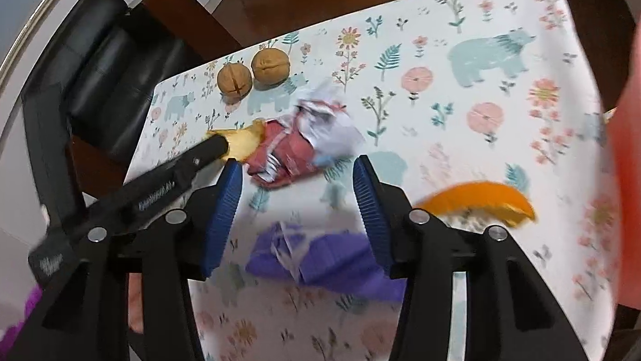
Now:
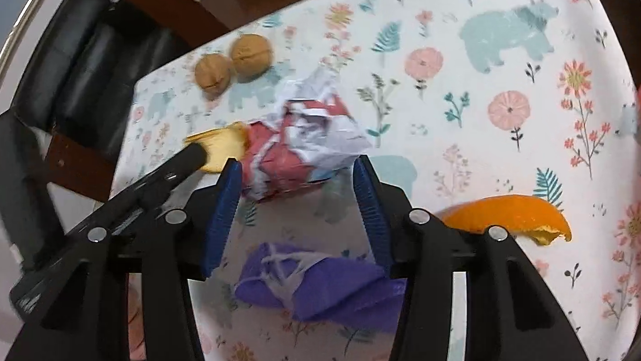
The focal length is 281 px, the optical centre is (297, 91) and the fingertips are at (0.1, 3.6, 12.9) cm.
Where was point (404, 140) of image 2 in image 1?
[397, 140]
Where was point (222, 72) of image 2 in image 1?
[244, 79]
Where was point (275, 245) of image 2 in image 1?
[284, 222]
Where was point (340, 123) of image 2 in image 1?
[343, 119]
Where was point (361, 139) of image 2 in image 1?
[360, 135]
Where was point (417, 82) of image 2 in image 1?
[411, 94]
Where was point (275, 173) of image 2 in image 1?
[286, 157]
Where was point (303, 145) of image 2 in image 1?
[311, 133]
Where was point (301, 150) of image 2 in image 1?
[310, 136]
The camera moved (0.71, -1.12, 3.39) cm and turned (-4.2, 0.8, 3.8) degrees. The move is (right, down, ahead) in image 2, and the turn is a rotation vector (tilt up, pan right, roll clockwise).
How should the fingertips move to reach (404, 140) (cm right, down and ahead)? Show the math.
Match in image 1: (397, 140)
Lens distortion: small
Corrected for the turn = (397, 140) rotated by (4.2, -0.8, -3.8) degrees = (394, 112)
Shift in y = 112 - 140 = -28 px
Pixels from centre = 112 - 91 = 21 px
Depth = (focal length * move down - pixels from centre * move ahead) / shift = (281 * (-1.12) - 21 * 3.39) / (-28) = (-314.72 - 71.19) / (-28) = -385.91 / (-28) = 13.8 cm
Right of the camera ~ 5.6 cm
Down from the camera ~ 2.6 cm
From the fingertips = (right, down, depth) - fingertips = (5.6, 2.6, 13.8) - (0.1, 3.6, 12.9) = (5.5, -1.0, 0.9) cm
Is that point where the fingertips would close? no
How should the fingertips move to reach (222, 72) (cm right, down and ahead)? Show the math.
Match in image 1: (244, 79)
Lens distortion: too large to triangulate
Depth ~ 23.2 cm
Right of the camera ~ -6.4 cm
Down from the camera ~ -1.7 cm
From the fingertips = (right, down, depth) - fingertips = (-6.4, -1.7, 23.2) - (0.1, 3.6, 12.9) = (-6.5, -5.3, 10.3) cm
Is that point where the fingertips would close? no
